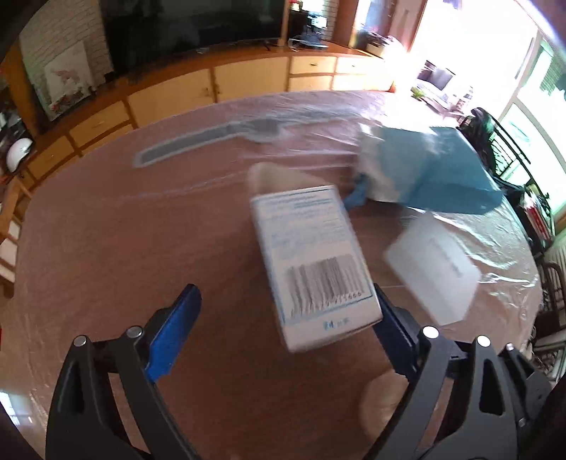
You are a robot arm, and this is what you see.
The table at (106, 248) — depth?
a) 266 mm
b) 530 mm
c) 134 mm
d) 1055 mm
Answer:
c
How much distance separates the camera from the point at (180, 149)?
a) 401 mm
b) 188 mm
Answer:
b
depth from camera for the point at (317, 82)
a) 2849 mm
b) 1508 mm
Answer:
b
